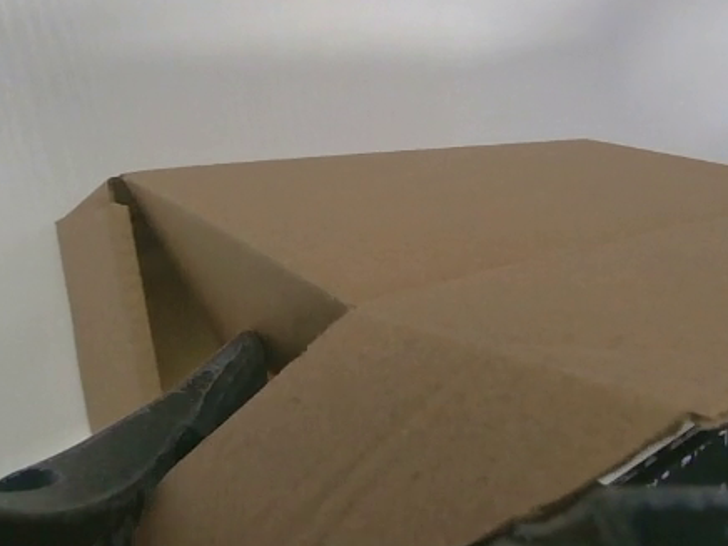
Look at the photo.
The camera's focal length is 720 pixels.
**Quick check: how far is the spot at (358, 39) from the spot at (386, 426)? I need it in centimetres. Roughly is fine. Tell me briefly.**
The 3D distance between the spot at (358, 39) and the spot at (386, 426) comes to 21 centimetres.

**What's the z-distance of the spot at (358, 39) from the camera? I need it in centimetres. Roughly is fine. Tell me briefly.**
The spot at (358, 39) has a depth from the camera of 26 centimetres.

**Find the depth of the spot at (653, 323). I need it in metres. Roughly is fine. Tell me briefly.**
From the viewpoint of this photo, the spot at (653, 323) is 0.08 metres away.

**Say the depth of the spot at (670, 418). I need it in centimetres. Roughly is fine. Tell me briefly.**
The spot at (670, 418) has a depth from the camera of 7 centimetres.

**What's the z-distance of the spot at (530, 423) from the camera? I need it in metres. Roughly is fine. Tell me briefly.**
The spot at (530, 423) has a depth from the camera of 0.07 metres.

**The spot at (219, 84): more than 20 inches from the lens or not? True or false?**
false

